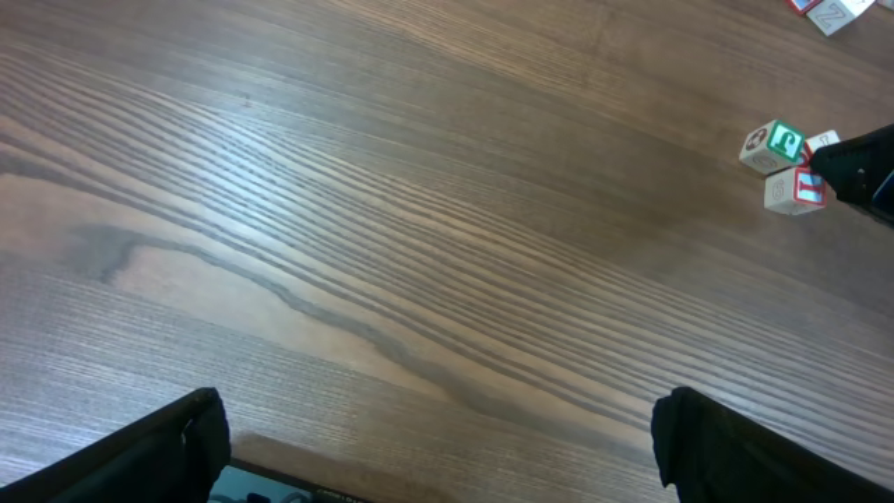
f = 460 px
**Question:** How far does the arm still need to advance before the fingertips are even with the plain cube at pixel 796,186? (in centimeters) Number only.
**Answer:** 27.8

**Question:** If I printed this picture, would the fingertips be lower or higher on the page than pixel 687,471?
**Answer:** higher

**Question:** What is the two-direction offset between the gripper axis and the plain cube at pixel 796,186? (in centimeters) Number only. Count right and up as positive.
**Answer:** (28.0, -3.9)

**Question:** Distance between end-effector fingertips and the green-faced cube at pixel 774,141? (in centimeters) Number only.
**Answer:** 40.1

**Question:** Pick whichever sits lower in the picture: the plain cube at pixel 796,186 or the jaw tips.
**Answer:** the jaw tips

